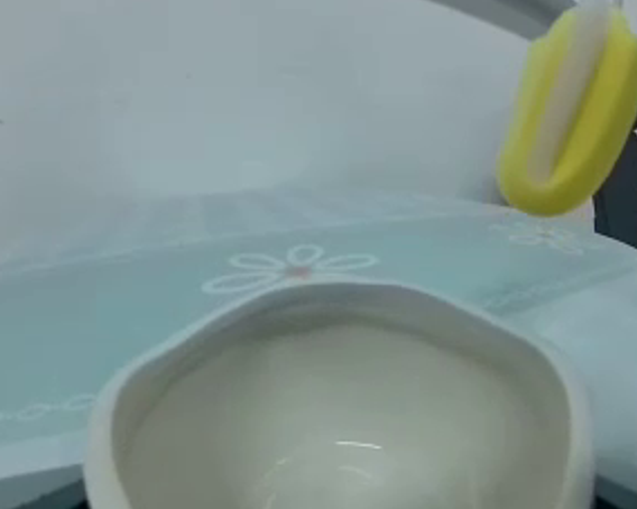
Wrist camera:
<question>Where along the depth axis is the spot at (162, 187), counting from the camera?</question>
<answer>Close to 86.2 centimeters.</answer>
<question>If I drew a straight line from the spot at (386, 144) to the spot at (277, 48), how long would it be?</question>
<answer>That's roughly 44.6 centimeters.</answer>
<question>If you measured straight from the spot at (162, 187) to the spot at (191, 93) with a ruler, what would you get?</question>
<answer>The distance is about 25.4 centimeters.</answer>
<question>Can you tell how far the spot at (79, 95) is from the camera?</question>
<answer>It's 72.7 centimeters away.</answer>
